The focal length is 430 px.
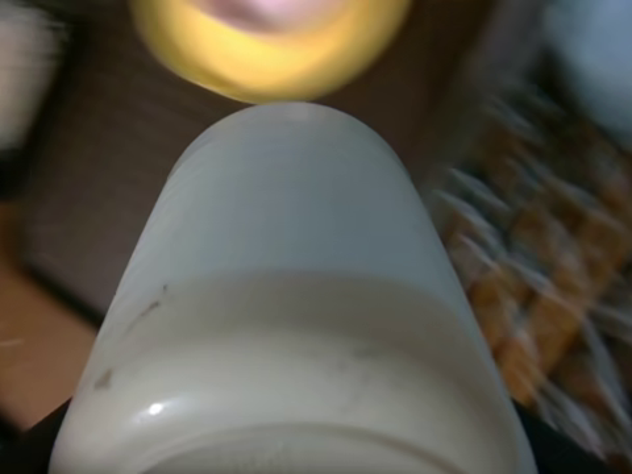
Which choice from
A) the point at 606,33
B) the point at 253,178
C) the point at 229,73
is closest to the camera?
the point at 253,178

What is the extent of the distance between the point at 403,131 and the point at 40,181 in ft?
1.001

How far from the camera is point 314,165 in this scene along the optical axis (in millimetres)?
81

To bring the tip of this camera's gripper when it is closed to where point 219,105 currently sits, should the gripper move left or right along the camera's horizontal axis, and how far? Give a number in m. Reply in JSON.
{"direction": "left", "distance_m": 0.067}

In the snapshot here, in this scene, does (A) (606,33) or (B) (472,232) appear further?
(B) (472,232)

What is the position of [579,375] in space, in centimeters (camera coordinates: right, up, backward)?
(15.4, -8.2, -26.3)

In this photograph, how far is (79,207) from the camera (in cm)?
34.4

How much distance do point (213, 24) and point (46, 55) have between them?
159 millimetres

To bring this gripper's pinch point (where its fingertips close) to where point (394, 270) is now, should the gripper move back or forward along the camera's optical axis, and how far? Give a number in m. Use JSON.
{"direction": "back", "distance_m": 0.028}

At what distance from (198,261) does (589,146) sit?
274 millimetres

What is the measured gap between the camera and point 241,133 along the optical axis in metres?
0.091

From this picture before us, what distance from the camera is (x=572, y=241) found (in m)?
0.266

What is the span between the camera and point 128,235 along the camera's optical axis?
1.103 ft

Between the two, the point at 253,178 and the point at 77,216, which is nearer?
the point at 253,178

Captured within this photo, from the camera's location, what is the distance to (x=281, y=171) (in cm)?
7.8

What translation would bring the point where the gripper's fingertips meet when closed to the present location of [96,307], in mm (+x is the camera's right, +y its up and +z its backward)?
(-174, -24, -246)

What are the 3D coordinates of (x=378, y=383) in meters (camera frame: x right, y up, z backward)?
(0.008, -0.018, -0.053)

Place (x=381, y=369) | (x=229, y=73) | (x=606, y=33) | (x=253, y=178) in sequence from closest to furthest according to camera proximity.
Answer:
(x=381, y=369) < (x=253, y=178) < (x=606, y=33) < (x=229, y=73)

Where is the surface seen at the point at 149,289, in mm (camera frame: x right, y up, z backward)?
(-26, -8, -65)

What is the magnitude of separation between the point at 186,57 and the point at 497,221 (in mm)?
254

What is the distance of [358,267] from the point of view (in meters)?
0.063

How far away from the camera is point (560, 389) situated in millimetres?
265

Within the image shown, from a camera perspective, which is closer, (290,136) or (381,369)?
(381,369)

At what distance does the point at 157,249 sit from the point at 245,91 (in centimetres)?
26.1

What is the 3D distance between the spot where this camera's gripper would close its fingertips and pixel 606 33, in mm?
210

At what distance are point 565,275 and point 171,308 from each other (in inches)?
10.54

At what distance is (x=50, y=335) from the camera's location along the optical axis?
35.0cm
